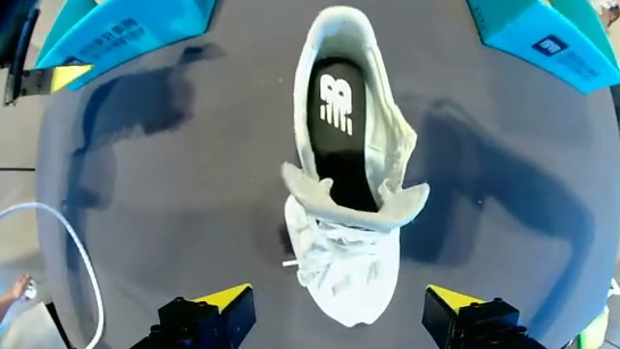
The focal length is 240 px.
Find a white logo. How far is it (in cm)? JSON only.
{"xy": [335, 88], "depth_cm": 21.0}
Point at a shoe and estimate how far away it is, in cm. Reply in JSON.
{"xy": [354, 166], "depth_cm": 22.5}
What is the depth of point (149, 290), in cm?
24.6
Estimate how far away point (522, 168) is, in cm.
27.8
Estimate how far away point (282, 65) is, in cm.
24.5
